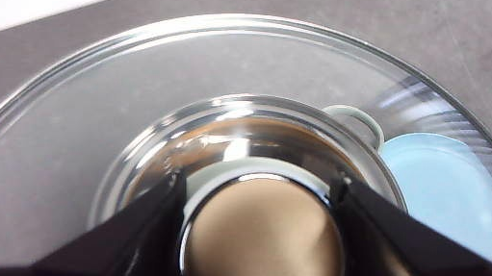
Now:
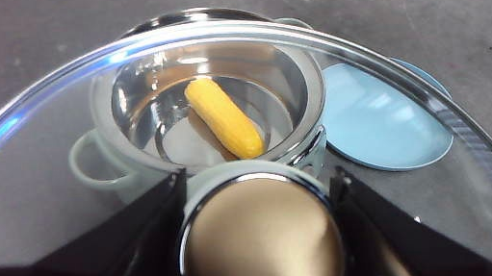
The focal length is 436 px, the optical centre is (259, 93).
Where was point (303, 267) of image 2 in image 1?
moved
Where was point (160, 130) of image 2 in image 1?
hidden
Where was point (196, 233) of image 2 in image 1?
moved
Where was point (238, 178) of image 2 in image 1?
moved
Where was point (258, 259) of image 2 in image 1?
moved
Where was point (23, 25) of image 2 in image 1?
[9, 85]
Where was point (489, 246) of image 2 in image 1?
out of view
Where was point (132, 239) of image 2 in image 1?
on the gripper
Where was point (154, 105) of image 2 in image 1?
hidden
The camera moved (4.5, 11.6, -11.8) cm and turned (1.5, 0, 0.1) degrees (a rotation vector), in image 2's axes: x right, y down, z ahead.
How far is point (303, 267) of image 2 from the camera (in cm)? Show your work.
In image 1: it moved, so can't triangulate
Depth ≈ 9.3 cm
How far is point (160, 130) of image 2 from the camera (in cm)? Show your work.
In image 1: hidden, so can't triangulate
Depth ≈ 50.8 cm
